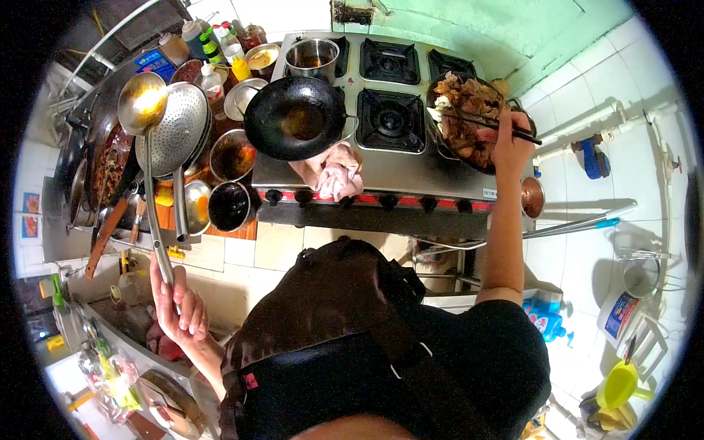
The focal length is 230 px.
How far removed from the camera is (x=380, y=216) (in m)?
0.600

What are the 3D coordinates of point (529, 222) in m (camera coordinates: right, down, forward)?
(0.655, -0.002, 0.681)

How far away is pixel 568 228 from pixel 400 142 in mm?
770

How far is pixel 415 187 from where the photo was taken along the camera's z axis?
550 mm

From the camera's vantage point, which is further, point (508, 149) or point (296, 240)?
point (296, 240)

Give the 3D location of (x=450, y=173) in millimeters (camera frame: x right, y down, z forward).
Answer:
(239, -129, 539)

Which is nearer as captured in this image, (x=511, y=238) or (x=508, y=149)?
(x=508, y=149)

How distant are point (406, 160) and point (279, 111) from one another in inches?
12.98

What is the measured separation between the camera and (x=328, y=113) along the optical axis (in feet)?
1.613

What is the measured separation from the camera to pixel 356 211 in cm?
59.2

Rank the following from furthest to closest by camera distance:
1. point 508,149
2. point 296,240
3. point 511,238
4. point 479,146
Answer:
point 296,240
point 479,146
point 511,238
point 508,149

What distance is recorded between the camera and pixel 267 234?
1352 millimetres

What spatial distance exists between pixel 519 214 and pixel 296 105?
0.518 m

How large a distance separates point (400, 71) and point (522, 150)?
1.463ft

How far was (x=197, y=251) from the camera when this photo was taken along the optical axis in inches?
51.27

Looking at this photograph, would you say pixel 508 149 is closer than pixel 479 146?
Yes

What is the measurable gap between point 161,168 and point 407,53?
0.802 metres

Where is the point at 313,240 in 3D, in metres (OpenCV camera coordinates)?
(-0.285, 0.114, 1.401)

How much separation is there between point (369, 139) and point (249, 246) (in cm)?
117.9

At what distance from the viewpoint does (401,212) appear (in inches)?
23.20

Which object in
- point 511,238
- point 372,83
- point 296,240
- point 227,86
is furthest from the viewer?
point 296,240

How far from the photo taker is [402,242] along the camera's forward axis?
139.0 cm

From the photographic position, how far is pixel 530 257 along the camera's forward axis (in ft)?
2.666
